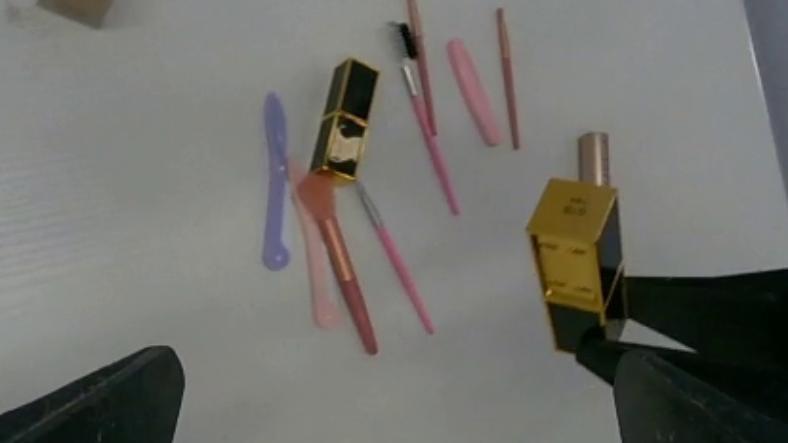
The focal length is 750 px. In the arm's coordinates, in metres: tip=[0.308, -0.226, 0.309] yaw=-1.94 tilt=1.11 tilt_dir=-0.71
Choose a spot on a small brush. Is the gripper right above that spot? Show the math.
Small brush: pixel (405, 41)
Where the gripper would land: (103, 364)
Gap right in the picture: about 0.172 m
Gap up in the picture: about 0.213 m
Picture right, in the arm's axes = (cos(yaw), sin(yaw)) = (cos(-1.94), sin(-1.94)) = (-0.361, -0.933)
Picture up, in the arm's axes = (-sin(yaw), cos(yaw)) = (0.933, -0.361)
Move = gap right * picture right + gap up * picture up = 0.172 * (-0.361, -0.933) + 0.213 * (0.933, -0.361) = (0.137, -0.237) m
New position = tip + move = (0.308, -0.226) + (0.137, -0.237) = (0.445, -0.463) m
Distance to move = sqrt(0.137^2 + (-0.237)^2) = 0.274 m
Lined up (within 0.02 m)? 0.274 >= 0.02, so no
